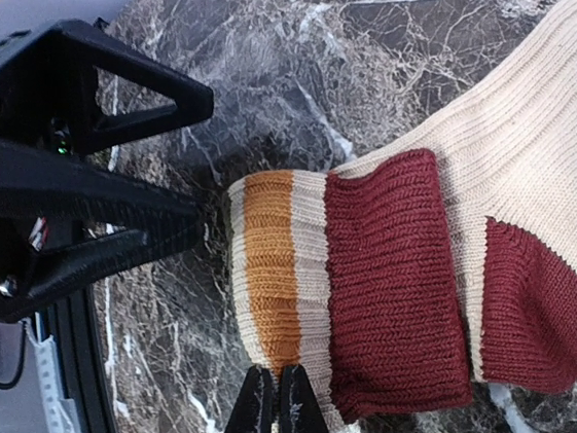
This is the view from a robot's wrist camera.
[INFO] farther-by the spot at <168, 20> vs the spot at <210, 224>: 0.07 m
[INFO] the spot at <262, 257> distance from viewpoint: 0.10 m
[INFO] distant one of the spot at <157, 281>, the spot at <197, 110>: the spot at <157, 281>
